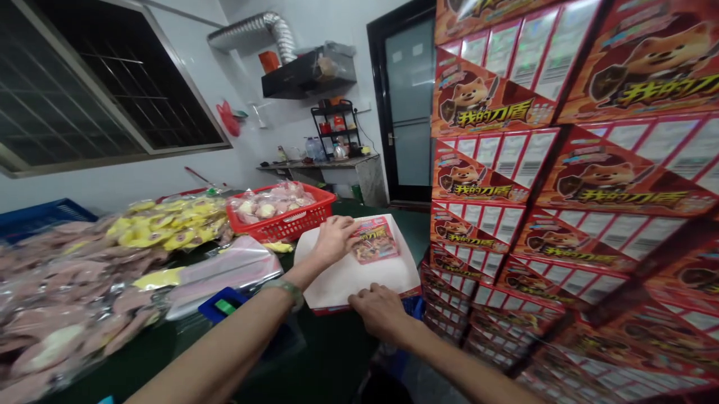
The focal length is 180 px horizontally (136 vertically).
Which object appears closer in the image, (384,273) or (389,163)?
(384,273)

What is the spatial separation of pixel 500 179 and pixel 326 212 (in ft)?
1.590

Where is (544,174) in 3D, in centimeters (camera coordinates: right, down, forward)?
(28.6, -5.6, 26.8)

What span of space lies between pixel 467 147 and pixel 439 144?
0.142ft

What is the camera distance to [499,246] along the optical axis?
1.211 ft

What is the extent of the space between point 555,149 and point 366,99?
176.8cm

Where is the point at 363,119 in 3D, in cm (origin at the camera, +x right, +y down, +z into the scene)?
(8.7, -107.7, 171.8)

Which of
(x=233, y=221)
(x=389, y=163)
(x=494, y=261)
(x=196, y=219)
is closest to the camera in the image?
(x=494, y=261)

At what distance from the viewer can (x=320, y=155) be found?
2107 mm

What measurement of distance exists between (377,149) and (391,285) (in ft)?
5.813

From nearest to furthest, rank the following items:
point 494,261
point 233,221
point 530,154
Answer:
point 530,154 < point 494,261 < point 233,221

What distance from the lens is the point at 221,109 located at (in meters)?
1.905

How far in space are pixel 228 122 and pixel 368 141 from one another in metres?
1.619

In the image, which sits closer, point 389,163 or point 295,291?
point 295,291

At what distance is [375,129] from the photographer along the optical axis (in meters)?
1.739

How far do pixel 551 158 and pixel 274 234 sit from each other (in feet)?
2.081

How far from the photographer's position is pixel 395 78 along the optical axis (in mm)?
1464

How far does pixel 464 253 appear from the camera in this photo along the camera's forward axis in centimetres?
43.5

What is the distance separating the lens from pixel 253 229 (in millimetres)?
490

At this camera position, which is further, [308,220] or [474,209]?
[308,220]

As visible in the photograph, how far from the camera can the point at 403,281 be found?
38.0 centimetres

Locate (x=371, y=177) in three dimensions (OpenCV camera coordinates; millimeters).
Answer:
(184, -348, 1849)

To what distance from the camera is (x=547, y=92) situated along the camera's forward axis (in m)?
0.220
